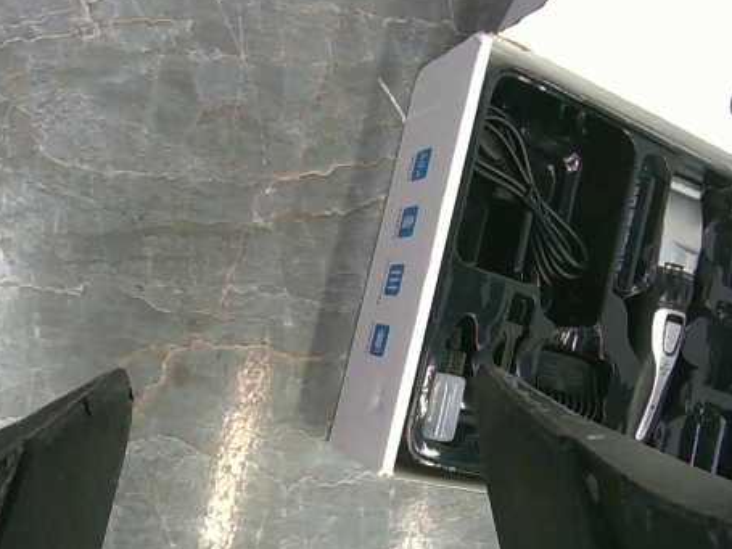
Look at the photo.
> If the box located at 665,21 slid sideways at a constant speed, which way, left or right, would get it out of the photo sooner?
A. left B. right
B. right
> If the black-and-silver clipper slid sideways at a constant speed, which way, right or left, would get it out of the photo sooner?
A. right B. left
A. right
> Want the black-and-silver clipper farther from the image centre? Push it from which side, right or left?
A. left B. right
A. left
